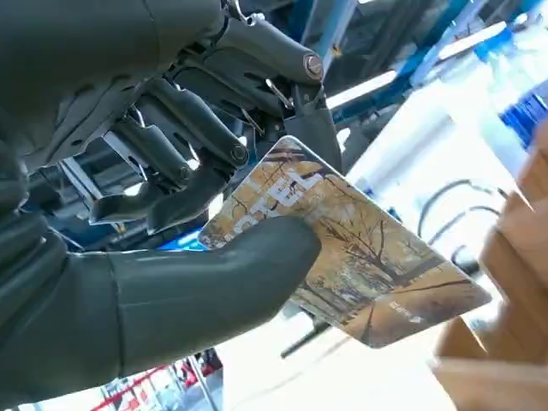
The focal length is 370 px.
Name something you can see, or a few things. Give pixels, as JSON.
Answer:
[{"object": "card", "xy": [358, 248]}]

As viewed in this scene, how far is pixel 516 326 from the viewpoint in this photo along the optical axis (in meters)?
0.149

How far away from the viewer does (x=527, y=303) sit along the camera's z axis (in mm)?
153

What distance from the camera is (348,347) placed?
0.606m

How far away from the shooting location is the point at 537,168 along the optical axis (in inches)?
6.84

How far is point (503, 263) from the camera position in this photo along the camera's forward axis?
158 millimetres
